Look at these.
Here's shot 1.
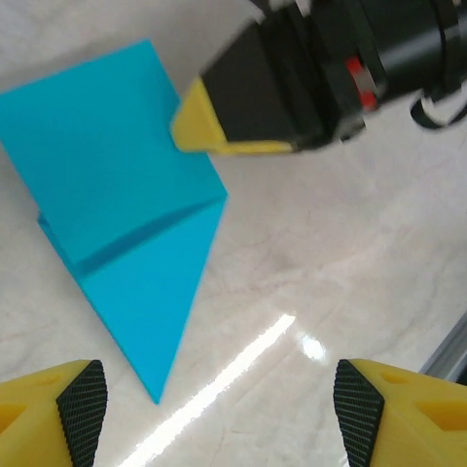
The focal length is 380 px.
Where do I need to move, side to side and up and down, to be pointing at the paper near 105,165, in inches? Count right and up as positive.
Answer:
-2.4, 0.6
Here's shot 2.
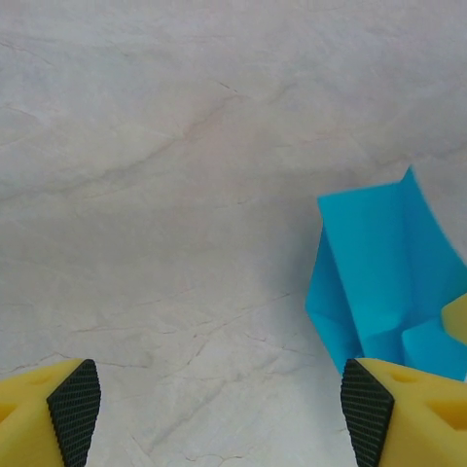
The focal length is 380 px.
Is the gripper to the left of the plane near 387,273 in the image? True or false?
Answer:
True.
